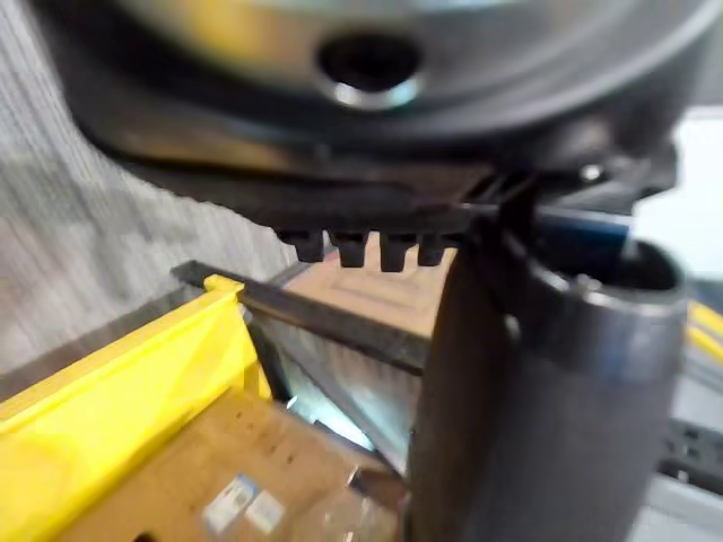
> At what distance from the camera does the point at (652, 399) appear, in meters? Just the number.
0.048
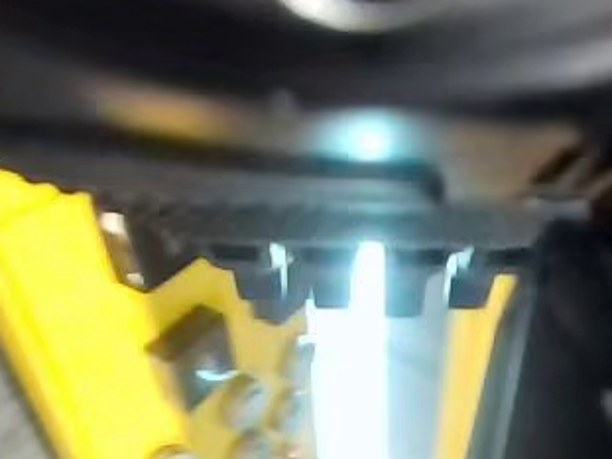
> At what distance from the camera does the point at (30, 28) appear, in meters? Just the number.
0.050
